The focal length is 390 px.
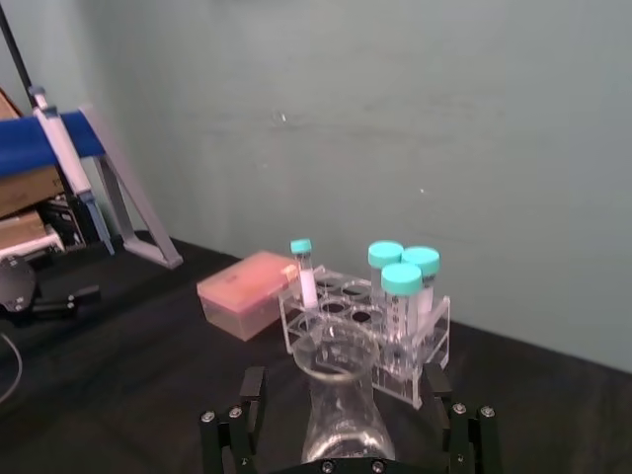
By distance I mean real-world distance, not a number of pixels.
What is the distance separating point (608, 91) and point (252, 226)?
83.2cm

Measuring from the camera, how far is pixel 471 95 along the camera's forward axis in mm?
614

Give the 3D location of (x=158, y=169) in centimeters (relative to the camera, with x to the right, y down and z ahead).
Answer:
(-52.4, -22.9, 129.6)

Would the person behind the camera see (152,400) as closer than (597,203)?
Yes

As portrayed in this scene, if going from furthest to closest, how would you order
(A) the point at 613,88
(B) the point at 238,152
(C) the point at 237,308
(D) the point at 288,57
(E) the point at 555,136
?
1. (B) the point at 238,152
2. (D) the point at 288,57
3. (E) the point at 555,136
4. (A) the point at 613,88
5. (C) the point at 237,308

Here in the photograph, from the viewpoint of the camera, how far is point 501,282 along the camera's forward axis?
0.708m

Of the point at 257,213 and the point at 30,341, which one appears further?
the point at 257,213

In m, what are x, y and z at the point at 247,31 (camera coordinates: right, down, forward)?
(-0.147, -0.448, 0.837)

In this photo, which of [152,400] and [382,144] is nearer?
[152,400]

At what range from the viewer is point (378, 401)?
368 millimetres

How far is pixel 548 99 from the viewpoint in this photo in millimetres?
555

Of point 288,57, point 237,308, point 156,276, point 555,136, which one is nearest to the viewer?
point 237,308

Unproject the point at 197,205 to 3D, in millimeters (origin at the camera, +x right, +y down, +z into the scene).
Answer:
(-373, -102, 1235)

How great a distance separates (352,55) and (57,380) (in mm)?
674

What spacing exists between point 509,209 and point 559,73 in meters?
0.215

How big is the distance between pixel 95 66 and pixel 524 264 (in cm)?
140.6

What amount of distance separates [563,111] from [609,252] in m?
0.225

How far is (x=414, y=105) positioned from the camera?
2.222ft

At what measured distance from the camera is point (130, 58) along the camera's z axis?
1145mm

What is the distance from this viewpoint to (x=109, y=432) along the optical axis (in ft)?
1.208

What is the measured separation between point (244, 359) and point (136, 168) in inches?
45.88

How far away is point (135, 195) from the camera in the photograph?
63.0 centimetres

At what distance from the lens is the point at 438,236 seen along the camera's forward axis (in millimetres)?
749
